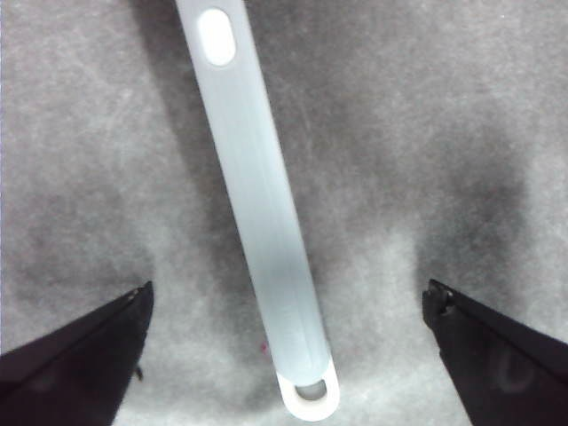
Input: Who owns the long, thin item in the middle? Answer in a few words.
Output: Can't tell from the photo.
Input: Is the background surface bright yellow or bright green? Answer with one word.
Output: Grey.
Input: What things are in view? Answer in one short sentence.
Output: A long pale handle with a hole at its end lies on a grey surface, with two dark gripper fingers at the edges.
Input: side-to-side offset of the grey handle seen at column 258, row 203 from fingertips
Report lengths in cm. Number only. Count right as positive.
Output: -1.0
